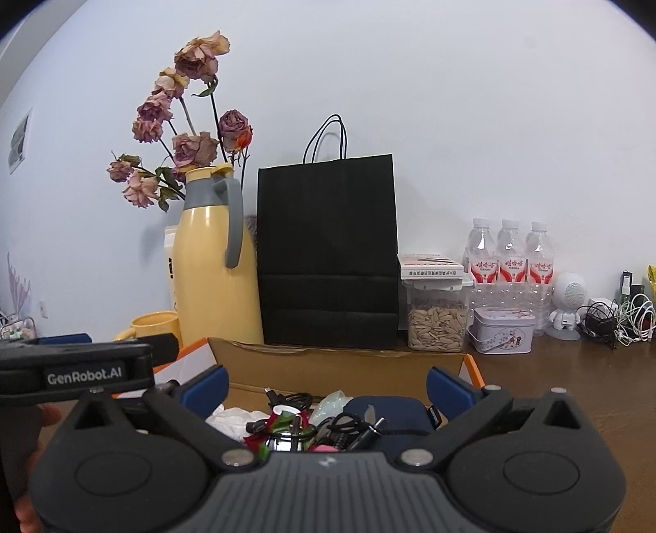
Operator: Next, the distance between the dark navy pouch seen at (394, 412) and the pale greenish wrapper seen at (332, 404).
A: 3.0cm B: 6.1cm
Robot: B
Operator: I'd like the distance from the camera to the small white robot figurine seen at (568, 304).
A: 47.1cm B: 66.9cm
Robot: A
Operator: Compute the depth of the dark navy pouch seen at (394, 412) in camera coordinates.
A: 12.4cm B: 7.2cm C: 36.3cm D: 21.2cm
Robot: D
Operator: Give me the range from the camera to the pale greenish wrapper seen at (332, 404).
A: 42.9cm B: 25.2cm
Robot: B
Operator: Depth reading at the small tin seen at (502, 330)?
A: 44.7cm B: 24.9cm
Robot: A
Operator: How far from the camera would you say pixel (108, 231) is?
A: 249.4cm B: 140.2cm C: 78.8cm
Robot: C
